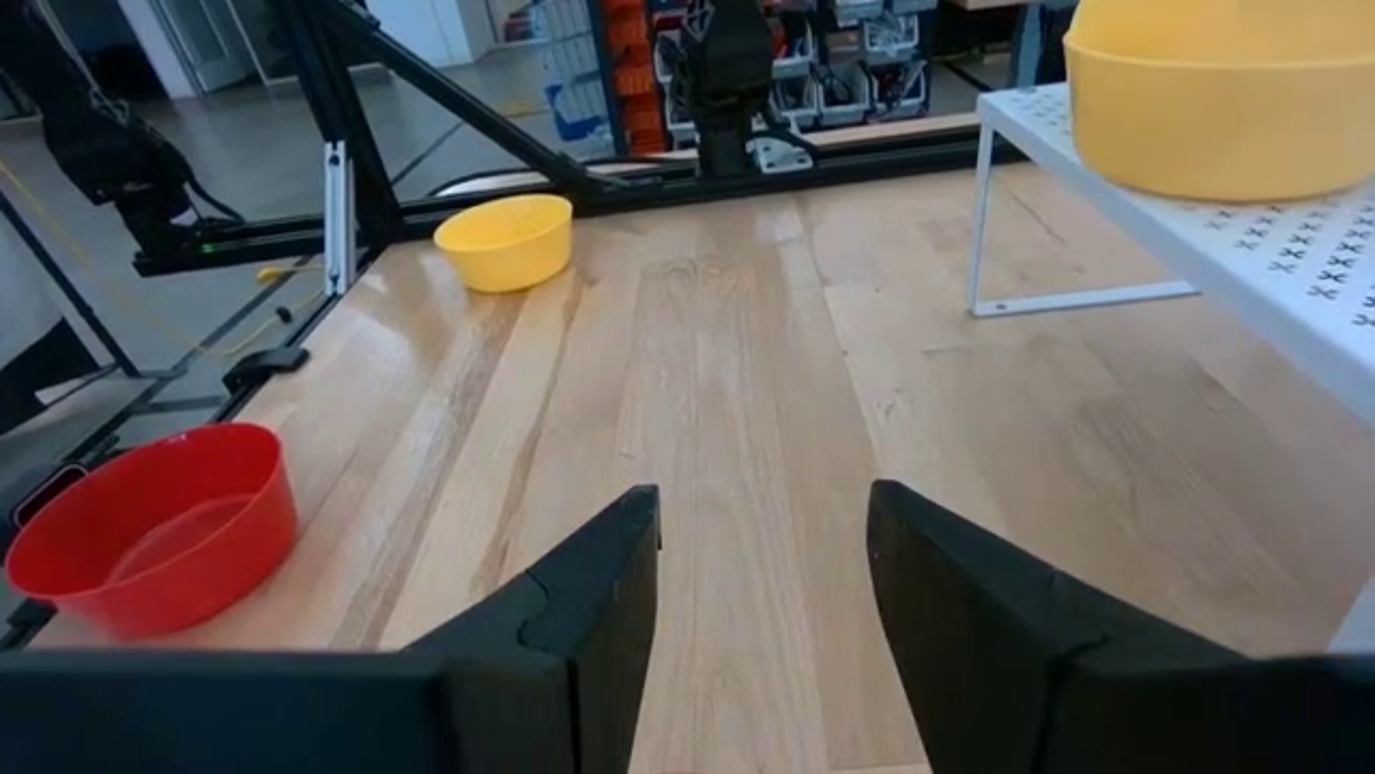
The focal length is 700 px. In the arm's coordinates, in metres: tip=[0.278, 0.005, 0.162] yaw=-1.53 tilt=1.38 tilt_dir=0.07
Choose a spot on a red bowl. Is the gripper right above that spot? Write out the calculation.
Red bowl: at (149, 527)
Going straight down, the gripper lands: below the picture
Gap right in the picture ≈ -0.331 m
Gap up in the picture ≈ 0.199 m
Picture right, in the arm's axes = (cos(yaw), sin(yaw)) = (cos(-1.53), sin(-1.53)) = (0.041, -0.999)
Picture up, in the arm's axes = (-sin(yaw), cos(yaw)) = (0.999, 0.041)
Move = gap right × picture right + gap up × picture up = -0.331 × (0.041, -0.999) + 0.199 × (0.999, 0.041) = (0.185, 0.339) m
New position = tip + move = (0.278, 0.005) + (0.185, 0.339) = (0.463, 0.344) m
Distance to move = √(0.185² + 0.339²) = 0.386 m
Lined up (within 0.02 m)? 0.386 ≥ 0.02, so no
